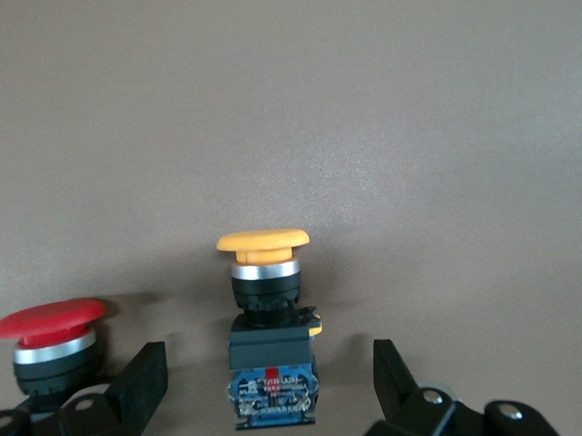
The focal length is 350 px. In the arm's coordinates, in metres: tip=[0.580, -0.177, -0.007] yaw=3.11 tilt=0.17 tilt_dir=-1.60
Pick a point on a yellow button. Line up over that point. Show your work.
Yellow button: pixel (266, 300)
Where the gripper would land: (269, 347)
Gap right in the image ≈ -0.001 m
Gap up in the image ≈ 0.025 m
Image right, in the arm's axes = (cos(yaw), sin(yaw)) = (cos(3.11), sin(3.11)) = (-1.000, 0.032)
Image up, in the arm's axes = (-sin(yaw), cos(yaw)) = (-0.032, -1.000)
Move = gap right × image right + gap up × image up = -0.001 × (-1.000, 0.032) + 0.025 × (-0.032, -1.000) = (0.000, -0.025) m
Target = tip + move = (0.580, -0.177) + (0.000, -0.025) = (0.580, -0.202) m
Length of the move = √(0.000² + (-0.025)²) = 0.025 m
Lined up before the move (within 0.02 m)? 0.025 ≥ 0.02, so no
